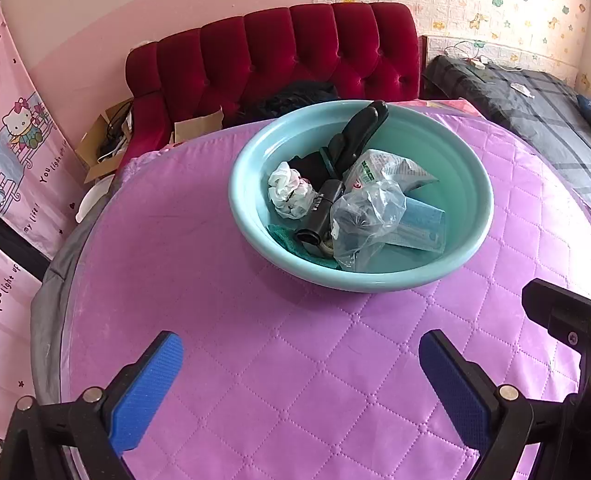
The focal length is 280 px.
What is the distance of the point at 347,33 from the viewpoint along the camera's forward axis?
912mm

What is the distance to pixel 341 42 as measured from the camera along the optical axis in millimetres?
938

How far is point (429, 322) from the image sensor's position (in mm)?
262

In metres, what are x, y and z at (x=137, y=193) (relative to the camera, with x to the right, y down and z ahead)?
(-0.267, -0.081, 0.423)

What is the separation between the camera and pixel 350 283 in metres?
0.197

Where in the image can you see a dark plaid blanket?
[548,116]

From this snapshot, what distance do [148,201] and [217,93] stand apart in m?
0.804

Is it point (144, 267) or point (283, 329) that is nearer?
point (283, 329)

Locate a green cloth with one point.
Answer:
[285, 236]

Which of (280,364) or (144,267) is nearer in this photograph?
(280,364)

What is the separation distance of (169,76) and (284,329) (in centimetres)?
111.3

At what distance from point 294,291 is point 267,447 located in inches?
6.59

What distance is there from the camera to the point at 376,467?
0.189 m

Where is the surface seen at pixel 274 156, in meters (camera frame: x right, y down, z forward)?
(-0.026, -0.102, 0.335)

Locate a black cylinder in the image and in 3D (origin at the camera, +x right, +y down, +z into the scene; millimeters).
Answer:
(320, 213), at (25, -26, 283)

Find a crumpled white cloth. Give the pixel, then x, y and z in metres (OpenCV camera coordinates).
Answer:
(287, 190), at (-0.009, -0.056, 0.319)

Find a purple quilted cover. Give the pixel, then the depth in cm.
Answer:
(295, 393), 24.2 cm

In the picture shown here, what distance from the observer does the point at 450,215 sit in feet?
0.948

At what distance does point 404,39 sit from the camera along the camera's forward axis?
915 mm

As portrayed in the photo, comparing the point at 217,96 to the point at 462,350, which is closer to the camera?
the point at 462,350

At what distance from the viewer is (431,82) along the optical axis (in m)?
1.168

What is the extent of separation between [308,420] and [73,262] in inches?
16.24

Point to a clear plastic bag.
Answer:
(366, 219)
